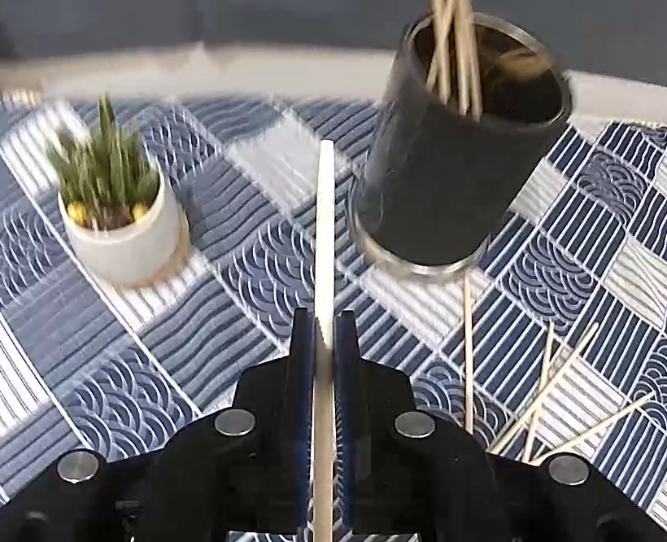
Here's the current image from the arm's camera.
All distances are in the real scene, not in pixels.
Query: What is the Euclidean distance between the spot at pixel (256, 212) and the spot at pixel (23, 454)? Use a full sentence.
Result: From the spot at pixel (256, 212) to the spot at pixel (23, 454) it is 24.8cm.
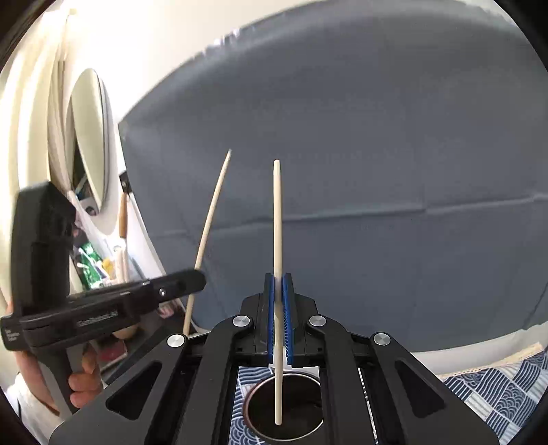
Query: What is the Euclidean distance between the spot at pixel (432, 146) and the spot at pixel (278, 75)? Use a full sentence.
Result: From the spot at pixel (432, 146) to the spot at pixel (278, 75) it is 20.9cm.
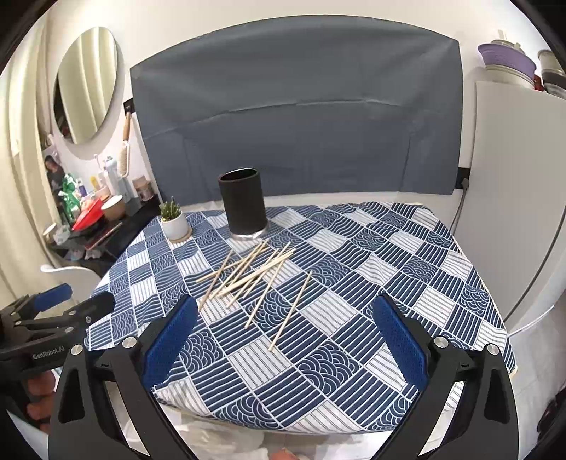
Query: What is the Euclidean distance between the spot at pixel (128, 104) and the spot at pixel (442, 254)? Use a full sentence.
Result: From the spot at pixel (128, 104) to the spot at pixel (442, 254) it is 113.7cm.
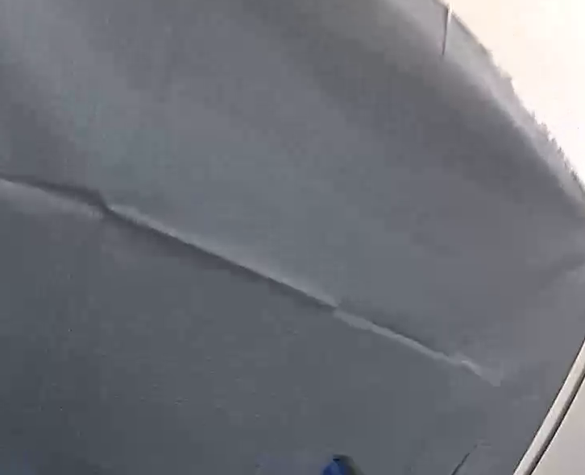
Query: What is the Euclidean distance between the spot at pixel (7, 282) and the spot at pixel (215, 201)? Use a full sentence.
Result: From the spot at pixel (7, 282) to the spot at pixel (215, 201) it is 15.0cm.
